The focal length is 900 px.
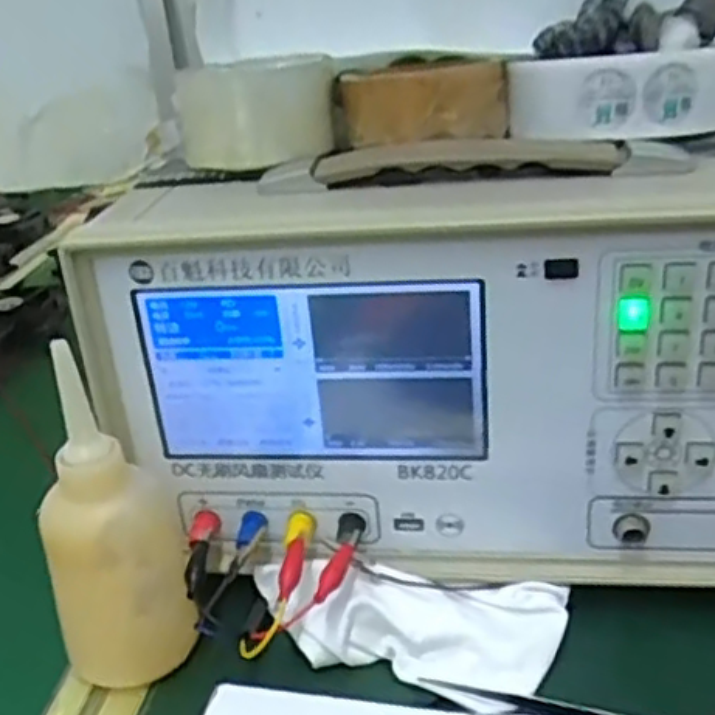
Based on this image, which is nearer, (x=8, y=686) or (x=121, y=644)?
(x=121, y=644)

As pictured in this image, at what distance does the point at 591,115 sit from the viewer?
422mm

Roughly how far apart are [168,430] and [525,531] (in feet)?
0.591

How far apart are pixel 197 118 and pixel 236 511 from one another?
19.9cm

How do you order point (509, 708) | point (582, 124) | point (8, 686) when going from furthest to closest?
point (8, 686), point (582, 124), point (509, 708)

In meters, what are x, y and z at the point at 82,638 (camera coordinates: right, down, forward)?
(-0.127, 0.130, 0.410)

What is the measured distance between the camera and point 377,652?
41.5 cm

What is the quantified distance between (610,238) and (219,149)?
0.198m

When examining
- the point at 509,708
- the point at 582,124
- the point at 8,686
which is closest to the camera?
the point at 509,708

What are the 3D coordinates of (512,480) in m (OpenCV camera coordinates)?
(0.073, 0.058, 0.422)

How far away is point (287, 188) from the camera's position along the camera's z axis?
42.5 cm

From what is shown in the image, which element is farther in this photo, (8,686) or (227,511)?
(8,686)

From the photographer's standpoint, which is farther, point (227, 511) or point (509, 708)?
point (227, 511)

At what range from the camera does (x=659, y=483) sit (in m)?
0.411

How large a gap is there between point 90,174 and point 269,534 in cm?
28.5

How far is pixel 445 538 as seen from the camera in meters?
0.442

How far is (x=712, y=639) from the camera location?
16.72 inches

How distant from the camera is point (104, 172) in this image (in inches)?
23.36

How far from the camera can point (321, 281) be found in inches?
15.39

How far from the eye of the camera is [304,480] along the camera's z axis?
1.440ft

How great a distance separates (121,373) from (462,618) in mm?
198

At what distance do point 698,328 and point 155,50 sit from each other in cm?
34.5

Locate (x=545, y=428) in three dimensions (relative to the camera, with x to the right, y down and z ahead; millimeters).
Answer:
(85, 33, 410)
